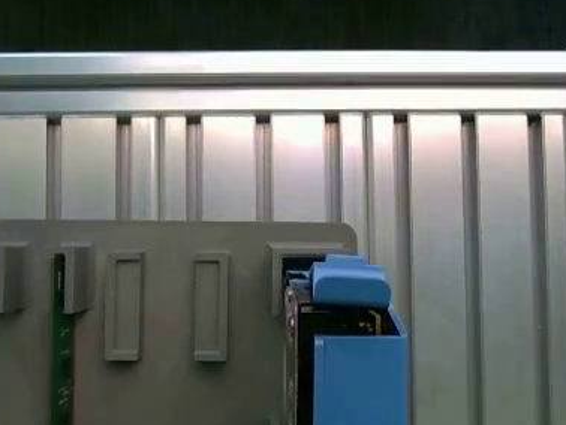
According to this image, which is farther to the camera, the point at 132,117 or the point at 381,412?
the point at 132,117

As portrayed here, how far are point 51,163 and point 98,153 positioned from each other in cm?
2.8

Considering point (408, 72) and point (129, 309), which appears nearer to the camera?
point (129, 309)

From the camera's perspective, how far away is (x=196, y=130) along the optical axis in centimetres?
34.4

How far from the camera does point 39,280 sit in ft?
1.059

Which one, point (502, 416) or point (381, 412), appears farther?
point (502, 416)

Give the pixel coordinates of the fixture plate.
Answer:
(165, 412)

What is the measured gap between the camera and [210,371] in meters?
0.323

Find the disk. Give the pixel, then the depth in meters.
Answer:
(355,380), 0.119 meters

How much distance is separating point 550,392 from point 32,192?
0.318 m

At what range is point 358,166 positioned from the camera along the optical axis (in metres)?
0.342

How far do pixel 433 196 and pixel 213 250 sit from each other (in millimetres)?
130

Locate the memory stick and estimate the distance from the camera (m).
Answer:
(59,380), 0.306 m

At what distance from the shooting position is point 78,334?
0.323 m

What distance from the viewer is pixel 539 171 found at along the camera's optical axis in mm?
346

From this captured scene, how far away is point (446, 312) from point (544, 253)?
0.067m

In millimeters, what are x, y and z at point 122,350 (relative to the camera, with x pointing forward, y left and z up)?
(315, 85, -74)

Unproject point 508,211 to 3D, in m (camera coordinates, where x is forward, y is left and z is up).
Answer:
(0.341, -0.131, 0.000)

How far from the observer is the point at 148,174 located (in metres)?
0.339

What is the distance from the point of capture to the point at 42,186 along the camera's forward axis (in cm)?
33.7
